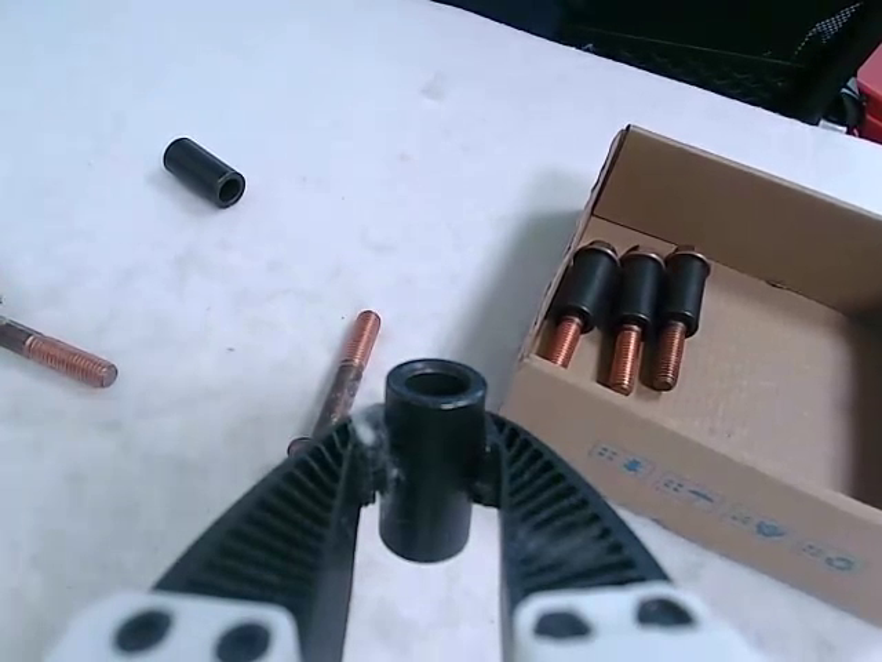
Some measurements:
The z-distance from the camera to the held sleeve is 11.6 centimeters.
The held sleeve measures 2.1 centimeters across.
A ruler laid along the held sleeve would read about 4.2 centimeters.
